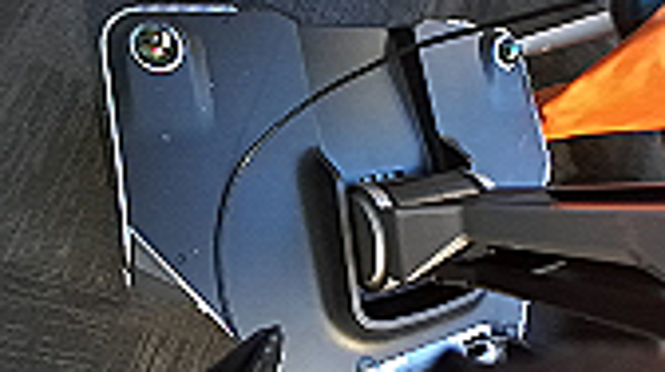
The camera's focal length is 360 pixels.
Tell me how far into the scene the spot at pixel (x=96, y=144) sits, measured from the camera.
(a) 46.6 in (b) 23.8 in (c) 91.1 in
(b) 23.8 in
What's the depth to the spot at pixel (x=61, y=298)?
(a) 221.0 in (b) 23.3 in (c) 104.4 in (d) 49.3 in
(b) 23.3 in
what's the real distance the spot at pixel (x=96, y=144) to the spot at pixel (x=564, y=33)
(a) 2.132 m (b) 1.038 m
(b) 1.038 m
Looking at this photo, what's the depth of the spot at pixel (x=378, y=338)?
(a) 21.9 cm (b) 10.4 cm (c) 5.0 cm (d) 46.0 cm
(d) 46.0 cm
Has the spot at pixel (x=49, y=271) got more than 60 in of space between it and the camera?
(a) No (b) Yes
(a) No
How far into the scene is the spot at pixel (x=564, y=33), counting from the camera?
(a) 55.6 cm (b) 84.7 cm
(b) 84.7 cm
